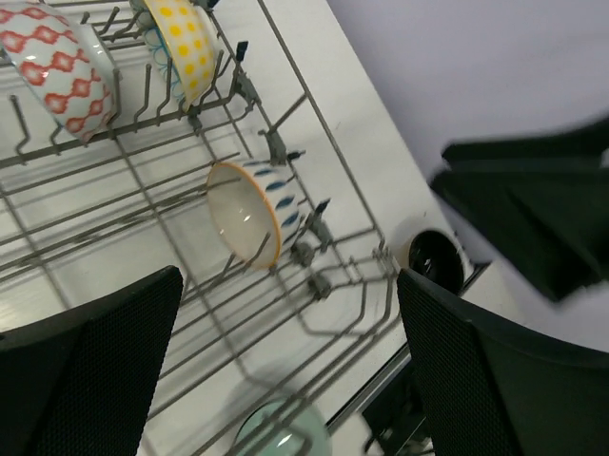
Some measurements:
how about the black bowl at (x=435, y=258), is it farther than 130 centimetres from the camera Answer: no
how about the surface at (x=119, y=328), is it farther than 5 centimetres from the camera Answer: yes
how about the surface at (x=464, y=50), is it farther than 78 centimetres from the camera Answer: no
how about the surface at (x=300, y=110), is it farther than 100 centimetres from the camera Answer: no
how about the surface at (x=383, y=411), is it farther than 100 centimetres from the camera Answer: no
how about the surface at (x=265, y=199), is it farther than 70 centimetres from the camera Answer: no
